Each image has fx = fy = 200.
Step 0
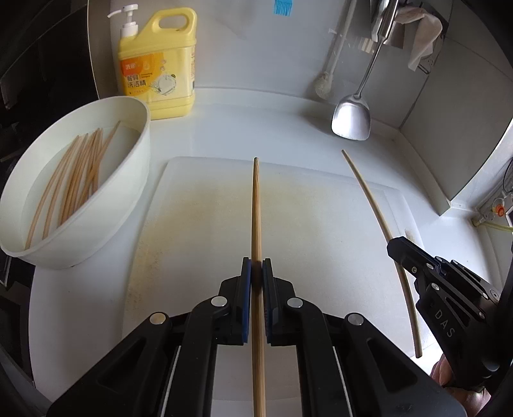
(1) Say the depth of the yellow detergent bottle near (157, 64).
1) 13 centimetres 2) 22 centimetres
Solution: 2)
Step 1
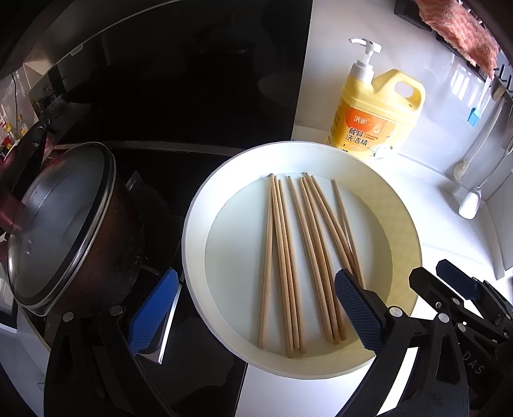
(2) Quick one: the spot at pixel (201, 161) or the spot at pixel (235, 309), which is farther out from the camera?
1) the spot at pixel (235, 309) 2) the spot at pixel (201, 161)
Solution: 2)
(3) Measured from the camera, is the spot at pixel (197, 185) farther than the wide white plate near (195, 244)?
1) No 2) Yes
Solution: 2)
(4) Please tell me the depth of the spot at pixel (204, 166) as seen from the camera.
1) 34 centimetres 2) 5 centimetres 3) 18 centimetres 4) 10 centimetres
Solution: 1)
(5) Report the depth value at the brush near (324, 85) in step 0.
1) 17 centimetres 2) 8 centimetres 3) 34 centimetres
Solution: 3)
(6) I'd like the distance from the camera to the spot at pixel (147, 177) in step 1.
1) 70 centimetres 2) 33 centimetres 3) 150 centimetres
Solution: 2)
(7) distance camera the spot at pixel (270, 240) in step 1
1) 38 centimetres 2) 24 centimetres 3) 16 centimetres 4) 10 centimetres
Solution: 2)
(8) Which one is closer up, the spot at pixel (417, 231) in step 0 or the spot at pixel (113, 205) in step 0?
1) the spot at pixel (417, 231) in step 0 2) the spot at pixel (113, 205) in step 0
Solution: 2)
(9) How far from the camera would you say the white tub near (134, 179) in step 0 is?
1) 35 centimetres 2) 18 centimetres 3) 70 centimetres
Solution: 2)
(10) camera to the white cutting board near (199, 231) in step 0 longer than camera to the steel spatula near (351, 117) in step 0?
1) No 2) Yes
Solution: 1)
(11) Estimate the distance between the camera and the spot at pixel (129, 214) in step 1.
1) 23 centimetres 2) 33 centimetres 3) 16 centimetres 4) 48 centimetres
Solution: 3)
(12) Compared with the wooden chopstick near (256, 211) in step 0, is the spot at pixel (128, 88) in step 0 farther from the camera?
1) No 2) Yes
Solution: 2)
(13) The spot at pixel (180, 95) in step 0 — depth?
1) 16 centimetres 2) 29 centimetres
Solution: 2)
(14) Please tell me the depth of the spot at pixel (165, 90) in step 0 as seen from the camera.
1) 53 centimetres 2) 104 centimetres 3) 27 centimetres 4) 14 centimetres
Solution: 3)
